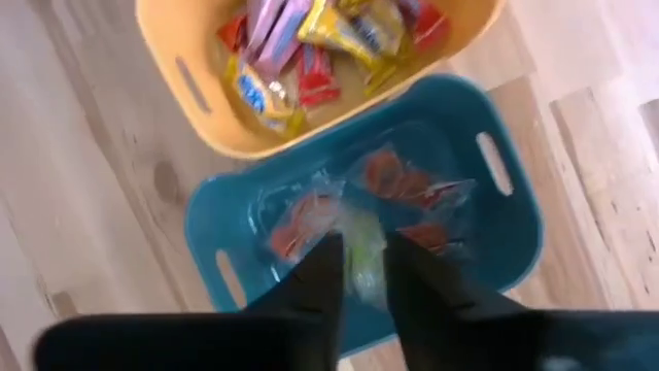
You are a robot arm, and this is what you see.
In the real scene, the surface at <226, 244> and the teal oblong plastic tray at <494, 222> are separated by 142 mm, point to point.
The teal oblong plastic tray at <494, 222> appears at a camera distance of 170 mm.
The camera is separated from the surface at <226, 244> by 182 mm.
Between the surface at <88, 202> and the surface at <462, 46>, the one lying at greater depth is the surface at <88, 202>.
